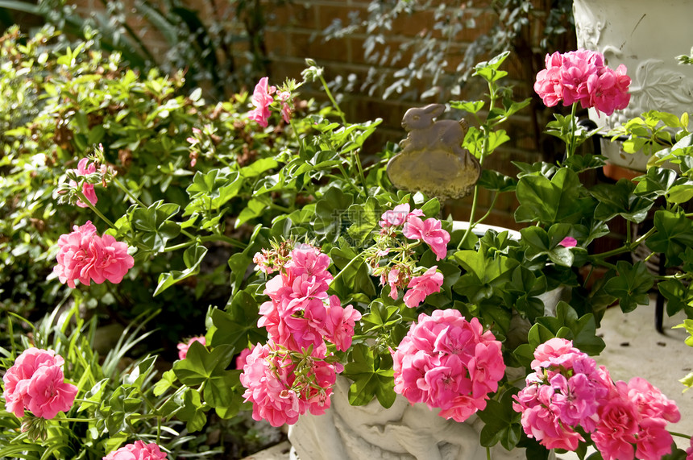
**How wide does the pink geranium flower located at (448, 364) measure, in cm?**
9.2 cm

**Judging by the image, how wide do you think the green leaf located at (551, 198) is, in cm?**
7.3 cm

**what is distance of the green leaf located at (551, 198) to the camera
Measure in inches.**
44.2 in

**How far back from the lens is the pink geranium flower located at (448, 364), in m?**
0.936 m

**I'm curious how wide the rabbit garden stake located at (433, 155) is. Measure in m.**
0.106 m

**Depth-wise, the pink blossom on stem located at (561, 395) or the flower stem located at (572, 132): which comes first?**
the pink blossom on stem

